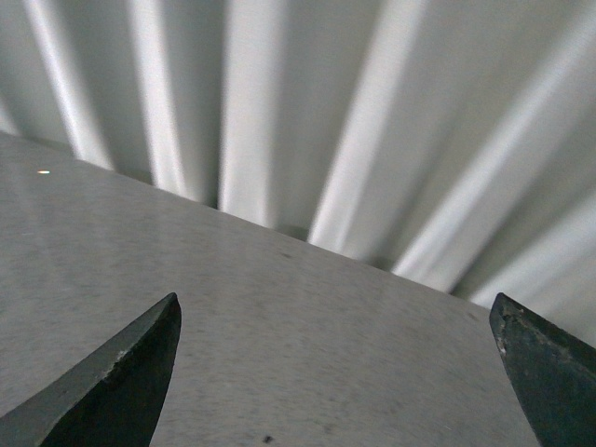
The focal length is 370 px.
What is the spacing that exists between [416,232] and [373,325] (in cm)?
14.2

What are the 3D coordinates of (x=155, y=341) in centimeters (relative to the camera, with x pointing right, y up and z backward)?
(-3.2, -2.5, -8.2)

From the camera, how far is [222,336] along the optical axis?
0.440 metres

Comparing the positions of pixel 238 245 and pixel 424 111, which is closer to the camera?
pixel 424 111

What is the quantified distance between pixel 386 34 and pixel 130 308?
40.8cm

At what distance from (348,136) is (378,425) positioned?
0.316m

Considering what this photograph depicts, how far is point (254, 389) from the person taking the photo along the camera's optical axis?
1.311 feet

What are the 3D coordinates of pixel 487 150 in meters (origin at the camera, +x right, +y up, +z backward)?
(0.194, 0.080, -0.378)

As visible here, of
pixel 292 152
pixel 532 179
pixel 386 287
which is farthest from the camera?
pixel 386 287

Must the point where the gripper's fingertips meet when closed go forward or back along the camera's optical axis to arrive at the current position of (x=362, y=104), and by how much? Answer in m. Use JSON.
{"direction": "forward", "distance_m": 0.284}

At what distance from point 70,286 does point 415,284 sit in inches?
18.48

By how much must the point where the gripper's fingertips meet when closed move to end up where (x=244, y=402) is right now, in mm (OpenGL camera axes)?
(-64, -161, -286)

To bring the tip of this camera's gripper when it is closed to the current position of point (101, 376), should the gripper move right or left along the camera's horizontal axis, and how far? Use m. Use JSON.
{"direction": "left", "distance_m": 0.045}

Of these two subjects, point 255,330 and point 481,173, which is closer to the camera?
point 481,173

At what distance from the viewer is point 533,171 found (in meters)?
0.380

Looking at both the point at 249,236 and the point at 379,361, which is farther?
the point at 249,236

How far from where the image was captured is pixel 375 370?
1.452 feet

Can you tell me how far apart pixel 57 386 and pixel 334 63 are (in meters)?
0.417

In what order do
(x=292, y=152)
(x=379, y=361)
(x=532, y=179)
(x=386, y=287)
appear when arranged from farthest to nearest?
1. (x=386, y=287)
2. (x=292, y=152)
3. (x=379, y=361)
4. (x=532, y=179)

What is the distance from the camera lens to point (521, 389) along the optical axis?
8.8 centimetres

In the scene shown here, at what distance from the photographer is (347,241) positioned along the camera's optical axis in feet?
1.790

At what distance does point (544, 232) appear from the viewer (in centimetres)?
44.4

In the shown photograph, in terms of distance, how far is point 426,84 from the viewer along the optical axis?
371 millimetres

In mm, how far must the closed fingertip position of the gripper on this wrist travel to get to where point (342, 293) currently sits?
428

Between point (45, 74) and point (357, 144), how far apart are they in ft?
1.586

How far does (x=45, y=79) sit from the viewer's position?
557 millimetres

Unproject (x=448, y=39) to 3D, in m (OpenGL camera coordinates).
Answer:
(0.140, 0.176, -0.343)
